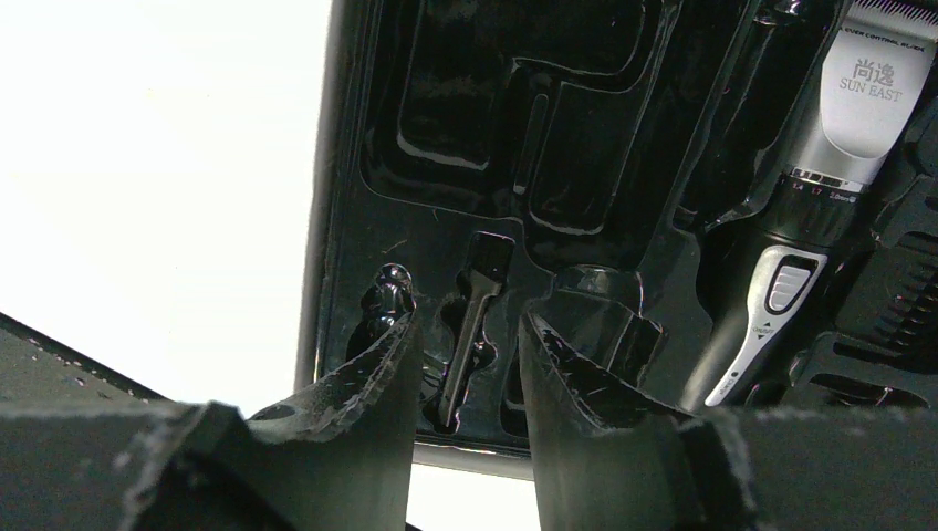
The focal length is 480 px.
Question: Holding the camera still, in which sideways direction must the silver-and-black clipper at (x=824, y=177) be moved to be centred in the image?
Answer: left

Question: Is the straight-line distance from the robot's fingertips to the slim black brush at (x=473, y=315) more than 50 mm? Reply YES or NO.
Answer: NO.

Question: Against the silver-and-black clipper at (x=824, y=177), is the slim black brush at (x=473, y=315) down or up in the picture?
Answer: down

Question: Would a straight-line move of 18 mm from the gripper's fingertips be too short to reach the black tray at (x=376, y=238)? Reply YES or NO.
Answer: YES.

